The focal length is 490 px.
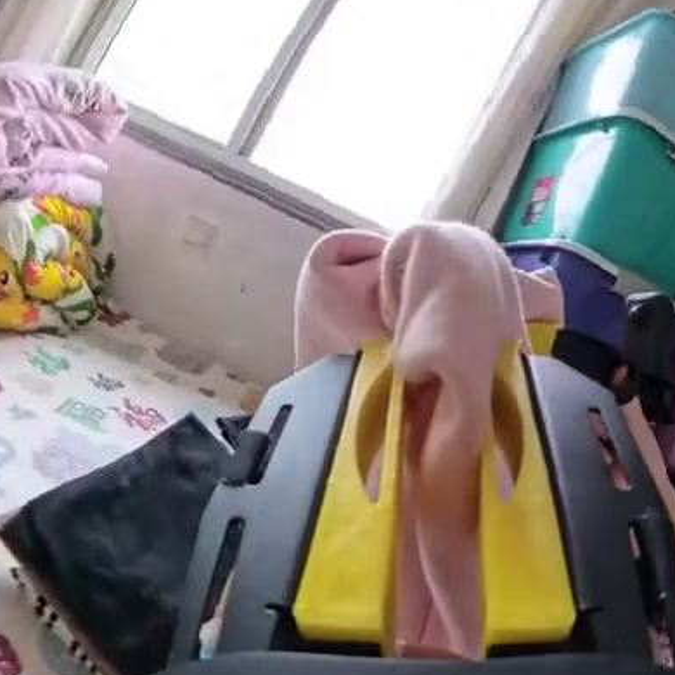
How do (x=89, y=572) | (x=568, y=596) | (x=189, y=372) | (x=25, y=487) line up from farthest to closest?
(x=189, y=372), (x=25, y=487), (x=89, y=572), (x=568, y=596)

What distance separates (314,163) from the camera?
1687 mm

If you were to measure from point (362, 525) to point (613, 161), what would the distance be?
1022mm

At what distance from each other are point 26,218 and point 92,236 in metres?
0.34

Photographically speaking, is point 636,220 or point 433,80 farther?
point 433,80

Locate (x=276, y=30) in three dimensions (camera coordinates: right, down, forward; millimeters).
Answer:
(-272, -1128, 1610)

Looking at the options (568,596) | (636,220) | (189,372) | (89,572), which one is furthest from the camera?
(189,372)

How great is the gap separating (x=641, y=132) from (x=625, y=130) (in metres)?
0.04

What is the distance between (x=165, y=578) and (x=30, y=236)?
86.1 centimetres

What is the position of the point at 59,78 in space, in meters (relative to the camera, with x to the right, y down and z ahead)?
(-0.690, -0.595, 0.983)

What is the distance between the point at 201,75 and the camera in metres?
1.66

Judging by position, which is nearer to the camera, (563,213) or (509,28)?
(563,213)

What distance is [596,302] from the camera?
0.91 m

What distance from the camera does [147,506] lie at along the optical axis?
58.4cm

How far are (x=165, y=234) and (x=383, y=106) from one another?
0.87 metres

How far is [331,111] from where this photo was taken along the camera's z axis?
5.418 feet

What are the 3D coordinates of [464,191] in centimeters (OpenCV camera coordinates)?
(34.5, -40.9, 128.1)

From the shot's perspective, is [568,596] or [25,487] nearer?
[568,596]

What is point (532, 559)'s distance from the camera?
66 millimetres

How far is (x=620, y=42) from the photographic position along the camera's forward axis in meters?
0.90

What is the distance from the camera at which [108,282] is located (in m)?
1.52

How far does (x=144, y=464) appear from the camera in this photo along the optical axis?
627 mm

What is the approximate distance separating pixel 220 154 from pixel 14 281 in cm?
83.1
